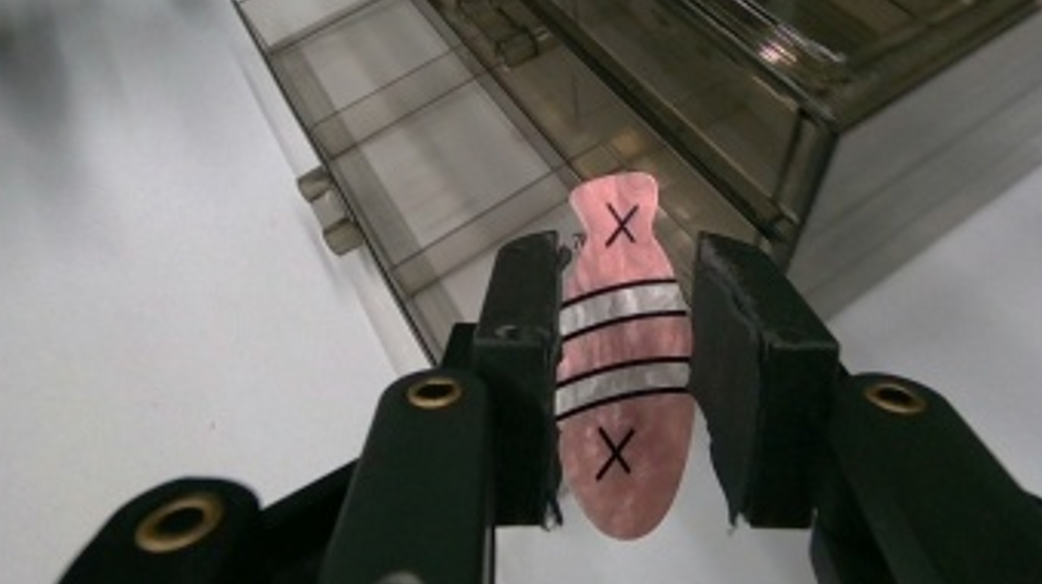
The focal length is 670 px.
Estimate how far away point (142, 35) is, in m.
0.309
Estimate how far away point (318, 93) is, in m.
0.273
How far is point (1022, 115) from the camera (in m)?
0.161
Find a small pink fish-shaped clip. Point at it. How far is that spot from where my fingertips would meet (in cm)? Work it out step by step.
Where the fingertips would meet: pixel (611, 275), depth ≈ 11.2 cm
Small pink fish-shaped clip: pixel (625, 407), depth ≈ 8.7 cm
Ahead = object depth - fingertip depth = 8.7 - 11.2 = -2.5 cm
Right of the fingertips ≈ 0.0 cm
Down from the fingertips ≈ 1.6 cm
Straight-line distance = √(ahead² + right² + down²) = √((-2.5)² + 0.0² + 1.6²) = 3.0 cm
